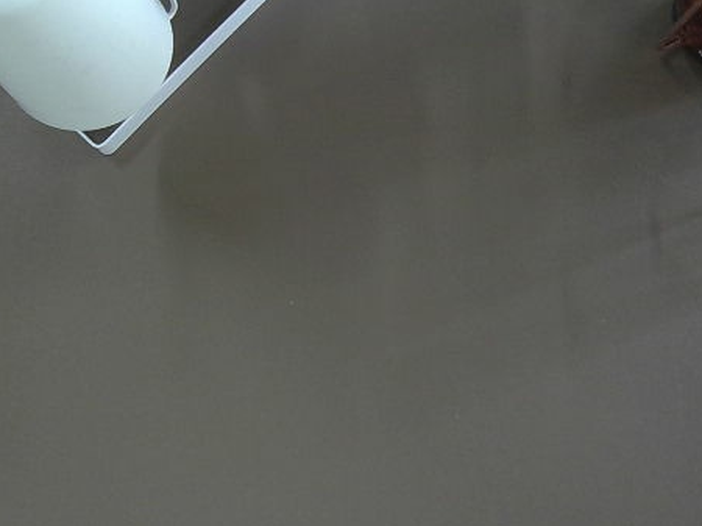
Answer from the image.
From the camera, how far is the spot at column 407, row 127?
0.384 m.
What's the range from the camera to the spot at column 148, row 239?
0.382 m.
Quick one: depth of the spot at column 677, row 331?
0.366 m.
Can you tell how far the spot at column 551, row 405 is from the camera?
0.364 m.
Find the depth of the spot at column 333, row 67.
0.390 m.
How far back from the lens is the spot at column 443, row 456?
0.363 m.
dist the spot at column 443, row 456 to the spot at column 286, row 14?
0.248 m.
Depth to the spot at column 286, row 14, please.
0.395 m.
